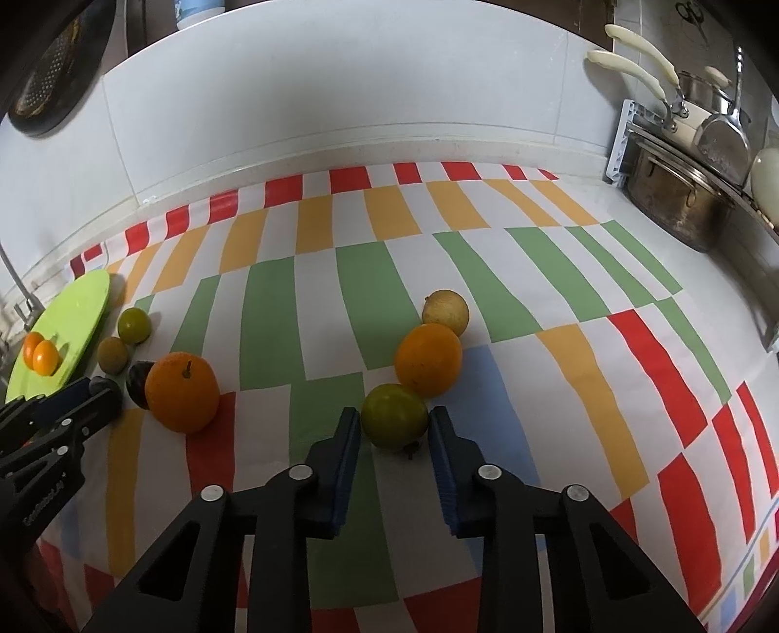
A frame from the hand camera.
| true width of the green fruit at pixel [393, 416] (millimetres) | 26 |
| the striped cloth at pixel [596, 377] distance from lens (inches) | 5.7 |
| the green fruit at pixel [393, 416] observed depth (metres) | 0.110 |
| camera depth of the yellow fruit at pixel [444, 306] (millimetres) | 150 |
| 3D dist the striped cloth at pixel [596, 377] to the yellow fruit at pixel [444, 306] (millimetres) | 100 |
